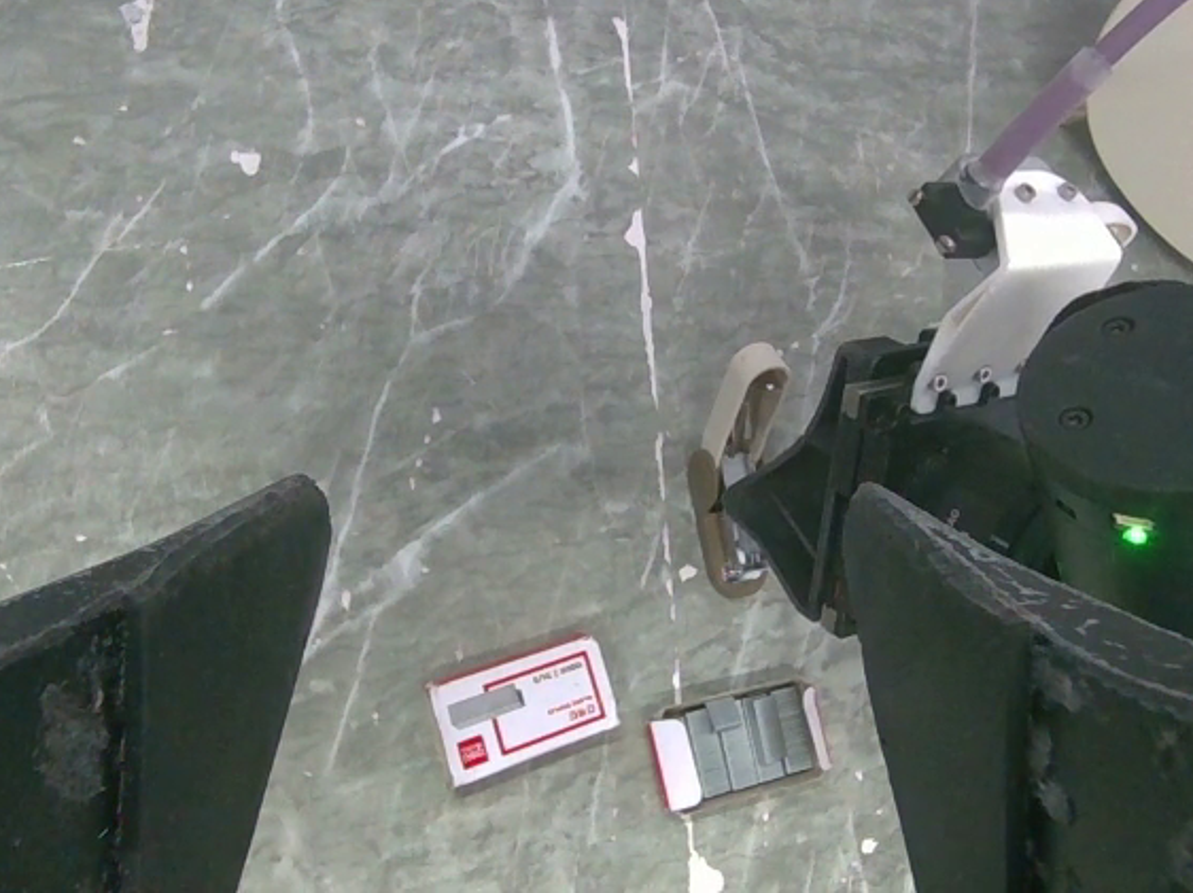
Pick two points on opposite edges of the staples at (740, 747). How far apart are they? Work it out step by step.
Actual span: about 4.0 cm
Edges: (724, 693), (752, 788)
Span in pixels = sqrt((752 - 724)^2 + (788 - 693)^2) = 99 px
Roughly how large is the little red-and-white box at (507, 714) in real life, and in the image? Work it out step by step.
Actual span: about 6.7 cm
Edges: (441, 736), (609, 683)
Span in pixels = sqrt((609 - 441)^2 + (736 - 683)^2) = 176 px
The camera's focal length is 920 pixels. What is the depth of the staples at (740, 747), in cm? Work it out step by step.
Depth = focal length * actual span / span in pixels = 920 * 4.0 / 99 = 37.2 cm
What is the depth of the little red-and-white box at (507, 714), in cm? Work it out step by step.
Depth = focal length * actual span / span in pixels = 920 * 6.7 / 176 = 35.0 cm
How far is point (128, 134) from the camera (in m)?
0.38
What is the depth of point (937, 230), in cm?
26.9
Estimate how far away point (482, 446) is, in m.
0.39
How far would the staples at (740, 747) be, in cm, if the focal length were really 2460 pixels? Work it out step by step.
Depth = focal length * actual span / span in pixels = 2460 * 4.0 / 99 = 99.4 cm
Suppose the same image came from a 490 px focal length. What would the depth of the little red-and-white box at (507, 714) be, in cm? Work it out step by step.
Depth = focal length * actual span / span in pixels = 490 * 6.7 / 176 = 18.7 cm
